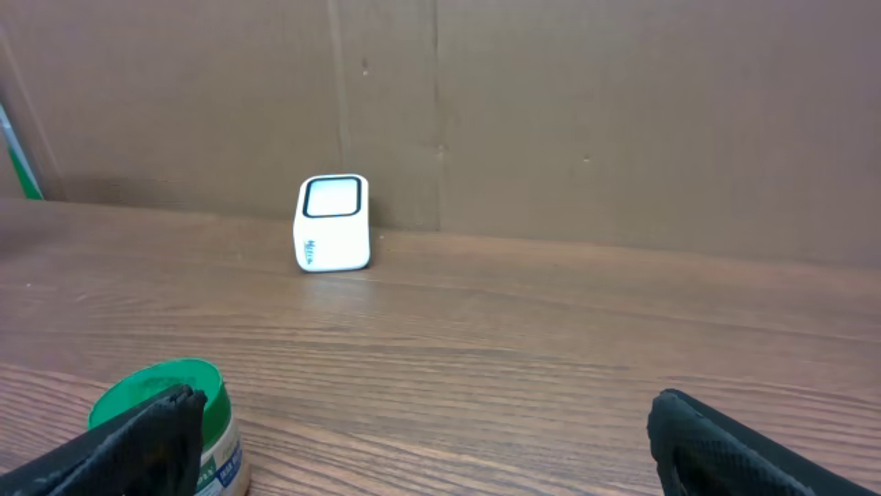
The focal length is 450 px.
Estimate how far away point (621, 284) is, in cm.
51.0
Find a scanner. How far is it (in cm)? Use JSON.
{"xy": [333, 225], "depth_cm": 53.3}
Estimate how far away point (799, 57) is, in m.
0.463
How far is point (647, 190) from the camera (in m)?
0.562
